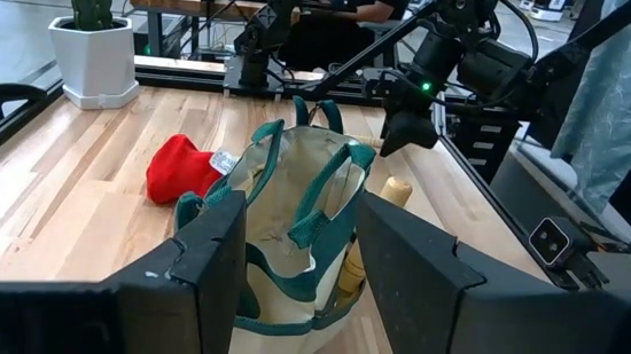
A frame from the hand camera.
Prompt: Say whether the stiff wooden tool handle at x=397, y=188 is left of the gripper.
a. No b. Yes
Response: a

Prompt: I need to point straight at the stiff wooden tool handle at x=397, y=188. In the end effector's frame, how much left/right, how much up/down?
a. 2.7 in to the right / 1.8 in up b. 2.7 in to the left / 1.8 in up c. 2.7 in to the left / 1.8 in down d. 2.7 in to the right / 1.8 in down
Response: d

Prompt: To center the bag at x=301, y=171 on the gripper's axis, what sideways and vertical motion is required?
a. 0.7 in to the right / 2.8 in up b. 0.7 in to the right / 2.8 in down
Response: b

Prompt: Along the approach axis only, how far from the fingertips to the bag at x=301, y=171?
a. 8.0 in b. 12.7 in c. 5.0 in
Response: a

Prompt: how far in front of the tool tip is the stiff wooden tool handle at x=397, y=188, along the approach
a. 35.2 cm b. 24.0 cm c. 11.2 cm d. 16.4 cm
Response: c

